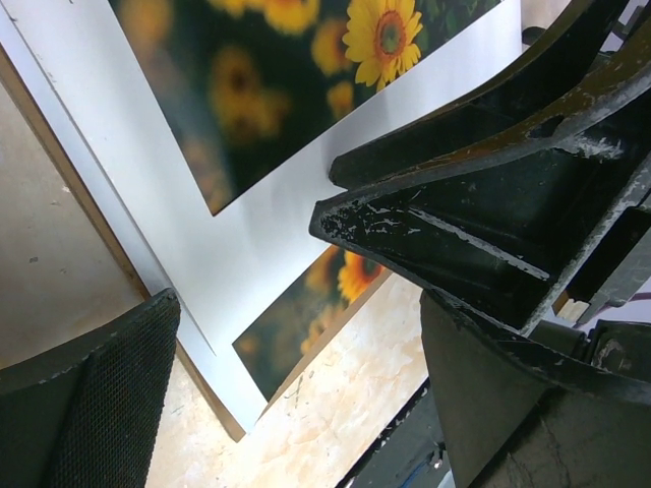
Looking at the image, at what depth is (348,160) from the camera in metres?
0.190

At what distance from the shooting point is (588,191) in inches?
4.99

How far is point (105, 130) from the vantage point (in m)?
0.121

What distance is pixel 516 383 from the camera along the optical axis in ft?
0.283

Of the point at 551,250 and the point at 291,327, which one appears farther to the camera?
the point at 291,327

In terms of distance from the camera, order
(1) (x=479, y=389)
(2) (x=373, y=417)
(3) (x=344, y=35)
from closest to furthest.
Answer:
1. (1) (x=479, y=389)
2. (3) (x=344, y=35)
3. (2) (x=373, y=417)

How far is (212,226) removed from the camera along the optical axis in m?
0.156

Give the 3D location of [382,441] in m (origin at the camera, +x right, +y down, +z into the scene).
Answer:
(0.039, 0.135, 0.301)

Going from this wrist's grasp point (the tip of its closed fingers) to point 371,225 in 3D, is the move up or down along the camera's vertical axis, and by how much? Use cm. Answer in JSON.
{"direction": "up", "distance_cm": 2.6}

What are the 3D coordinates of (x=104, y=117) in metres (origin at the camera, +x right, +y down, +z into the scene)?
(-0.063, -0.036, 0.120)

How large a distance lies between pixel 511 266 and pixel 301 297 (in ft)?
0.299

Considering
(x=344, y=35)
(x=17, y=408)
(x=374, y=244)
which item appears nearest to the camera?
(x=17, y=408)

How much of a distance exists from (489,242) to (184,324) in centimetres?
10.7

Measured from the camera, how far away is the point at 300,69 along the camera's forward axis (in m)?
0.172

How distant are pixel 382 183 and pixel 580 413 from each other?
9.0cm

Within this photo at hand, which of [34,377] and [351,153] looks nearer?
[34,377]

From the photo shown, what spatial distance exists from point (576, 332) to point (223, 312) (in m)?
0.329

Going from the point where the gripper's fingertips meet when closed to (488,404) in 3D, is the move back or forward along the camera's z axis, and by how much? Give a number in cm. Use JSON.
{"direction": "back", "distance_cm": 5.1}

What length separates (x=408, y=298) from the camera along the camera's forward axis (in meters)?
0.285

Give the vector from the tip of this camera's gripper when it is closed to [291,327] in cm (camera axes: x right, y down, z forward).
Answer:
(-0.7, 1.9, 5.1)

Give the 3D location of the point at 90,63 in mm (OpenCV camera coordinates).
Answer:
(-64, -49, 114)

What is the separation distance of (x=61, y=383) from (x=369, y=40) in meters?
0.184

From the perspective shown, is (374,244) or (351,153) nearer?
(374,244)

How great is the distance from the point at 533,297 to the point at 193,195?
11.5 centimetres

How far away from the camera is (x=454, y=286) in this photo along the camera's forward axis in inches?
5.99

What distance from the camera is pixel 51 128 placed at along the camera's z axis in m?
0.111

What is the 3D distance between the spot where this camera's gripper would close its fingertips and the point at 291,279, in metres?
0.046
